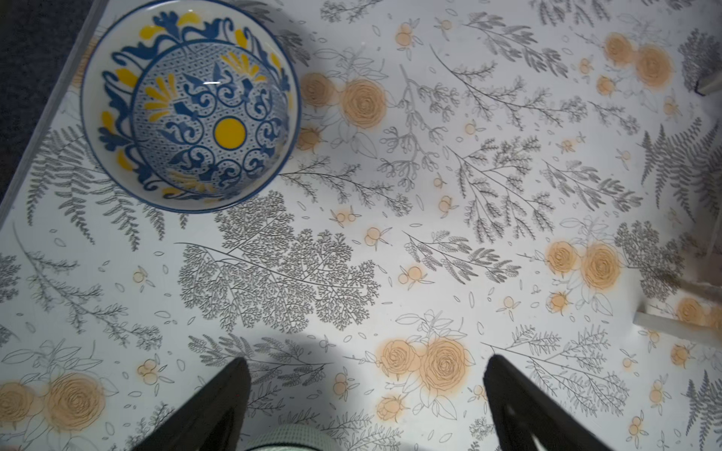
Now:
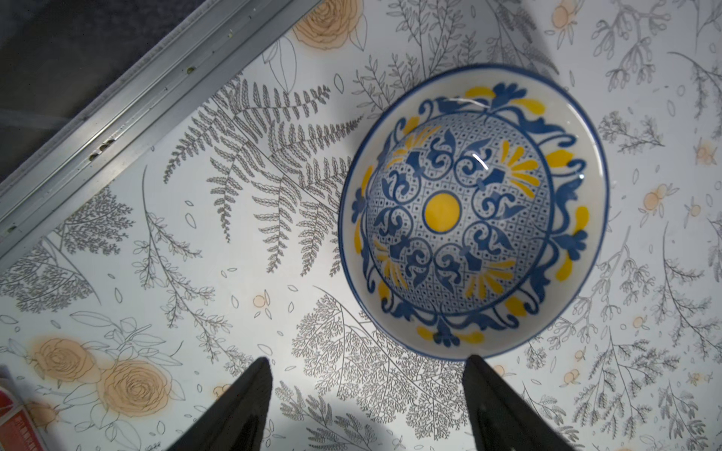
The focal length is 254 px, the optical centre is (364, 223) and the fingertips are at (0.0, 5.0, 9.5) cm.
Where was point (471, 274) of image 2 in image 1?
[270, 159]
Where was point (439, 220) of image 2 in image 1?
[232, 139]
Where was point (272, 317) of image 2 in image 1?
[154, 284]
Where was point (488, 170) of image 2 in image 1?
[241, 85]
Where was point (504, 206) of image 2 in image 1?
[266, 100]
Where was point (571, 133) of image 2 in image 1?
[222, 17]
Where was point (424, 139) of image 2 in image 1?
[175, 90]
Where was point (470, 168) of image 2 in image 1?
[229, 92]
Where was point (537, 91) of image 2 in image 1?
[178, 7]
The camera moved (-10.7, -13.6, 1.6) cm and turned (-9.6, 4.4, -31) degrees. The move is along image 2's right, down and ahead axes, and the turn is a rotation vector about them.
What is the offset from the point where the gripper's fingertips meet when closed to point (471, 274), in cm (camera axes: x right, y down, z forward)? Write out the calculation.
In image 1: (270, 159)
Lens distortion: small
With the camera's turn undone = (270, 159) rotated by (9.6, -4.4, 31) degrees = (304, 61)
Disparity in y = 61 - 274 = -213 px
Pixels from centre = 61 - 223 = -162 px
Depth = (focal length * move down - pixels from centre * move ahead) / disparity = (254 * (-13.6) - (-162) * 1.6) / (-213) = (-3454.4 - (-259.2)) / (-213) = -3195.2 / (-213) = 15.0 cm
Right of the camera: about 6.3 cm
Down from the camera: about 2.8 cm
Offset = (right, down, depth) - fingertips = (6.3, 2.8, 15.0) - (0.0, 5.0, 9.5) = (6.3, -2.2, 5.5) cm
Would the fingertips close on that exact spot? no
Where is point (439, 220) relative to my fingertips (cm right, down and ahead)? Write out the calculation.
In image 1: (232, 139)
Lens distortion: small
With the camera's turn undone = (232, 139) rotated by (9.6, -4.4, 31) degrees = (277, 14)
Disparity in y = 14 - 220 = -206 px
Pixels from centre = 14 - 223 = -209 px
Depth = (focal length * move down - pixels from centre * move ahead) / disparity = (254 * (-13.6) - (-209) * 1.6) / (-206) = (-3454.4 - (-334.4)) / (-206) = -3120 / (-206) = 15.1 cm
Right of the camera = (x - centre x) * depth / focal length = (439 - 364) * 15.1 / 254 = 4.5 cm
Down from the camera = (y - centre y) * depth / focal length = (220 - 223) * 15.1 / 254 = -0.2 cm
Offset = (right, down, depth) - fingertips = (4.5, -0.2, 15.1) - (0.0, 5.0, 9.5) = (4.5, -5.2, 5.6) cm
Would the fingertips close on that exact spot? no
